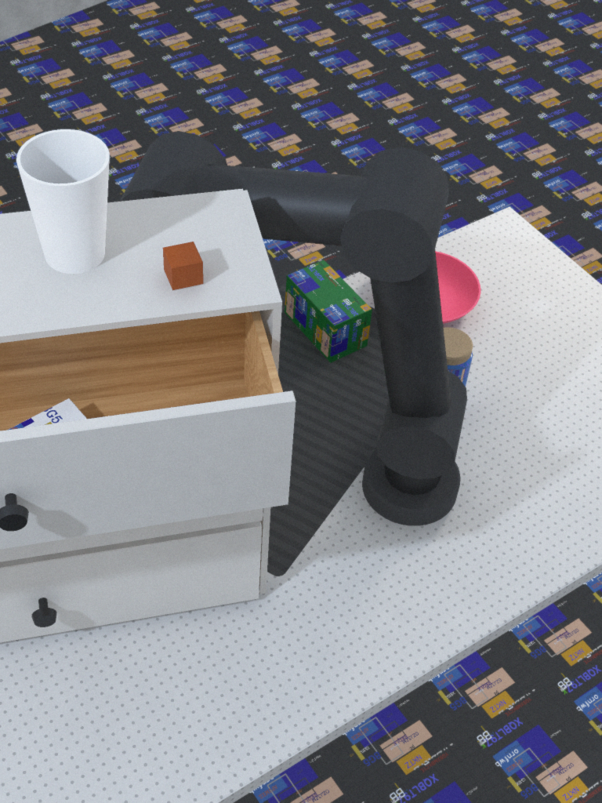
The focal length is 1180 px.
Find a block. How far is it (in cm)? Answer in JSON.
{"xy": [183, 265], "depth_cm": 105.6}
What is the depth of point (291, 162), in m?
3.487
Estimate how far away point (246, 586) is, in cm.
140.0
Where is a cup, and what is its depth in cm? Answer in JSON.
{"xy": [70, 205], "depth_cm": 101.1}
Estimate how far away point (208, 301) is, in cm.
106.8
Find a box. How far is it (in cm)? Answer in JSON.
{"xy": [328, 310], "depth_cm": 166.3}
